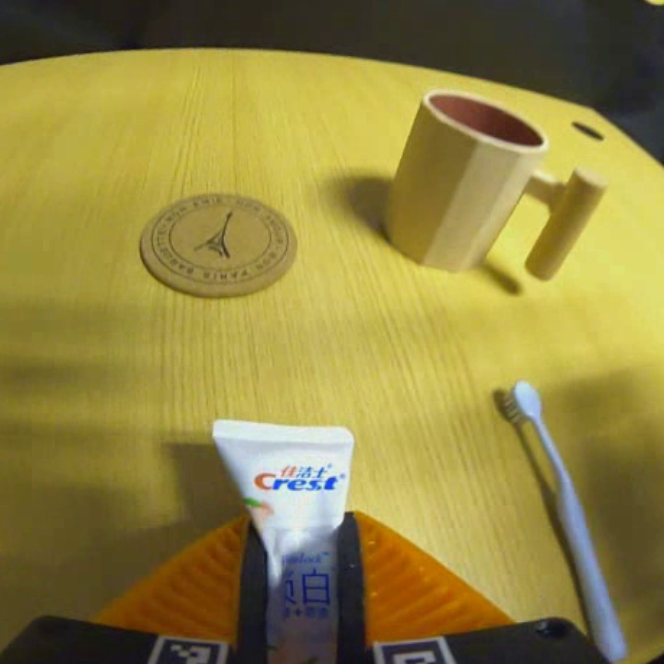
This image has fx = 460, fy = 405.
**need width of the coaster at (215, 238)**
9.1 centimeters.

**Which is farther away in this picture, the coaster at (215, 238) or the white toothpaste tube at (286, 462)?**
The coaster.

